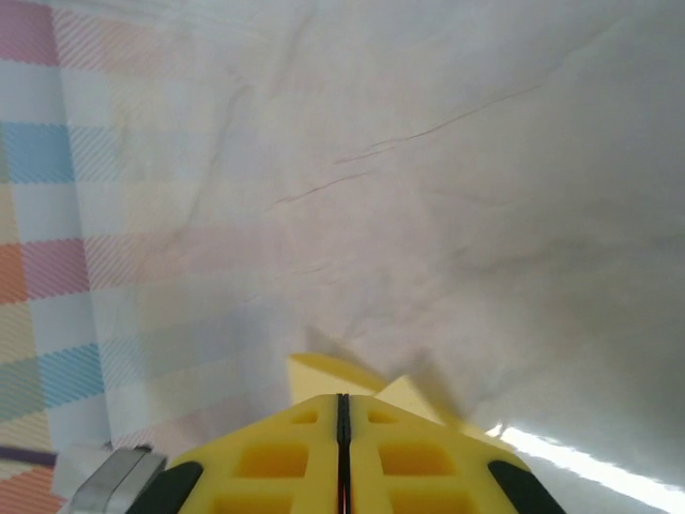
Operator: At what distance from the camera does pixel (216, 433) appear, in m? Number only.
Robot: 0.28
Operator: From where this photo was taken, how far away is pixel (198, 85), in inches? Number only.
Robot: 9
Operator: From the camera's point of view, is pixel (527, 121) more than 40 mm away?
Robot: yes
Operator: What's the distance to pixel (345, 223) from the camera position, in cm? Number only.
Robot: 15
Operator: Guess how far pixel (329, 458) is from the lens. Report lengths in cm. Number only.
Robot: 6
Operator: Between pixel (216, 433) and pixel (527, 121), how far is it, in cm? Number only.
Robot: 27
